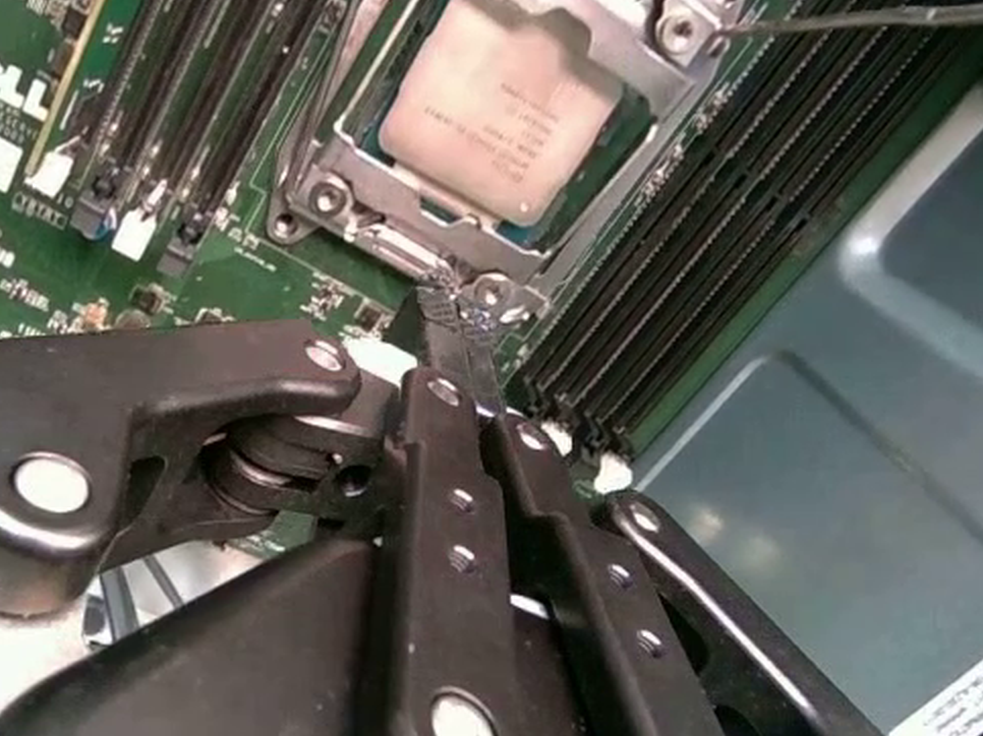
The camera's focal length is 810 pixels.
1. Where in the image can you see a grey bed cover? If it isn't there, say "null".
null
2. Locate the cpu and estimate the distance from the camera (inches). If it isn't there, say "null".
509,100, 7 in
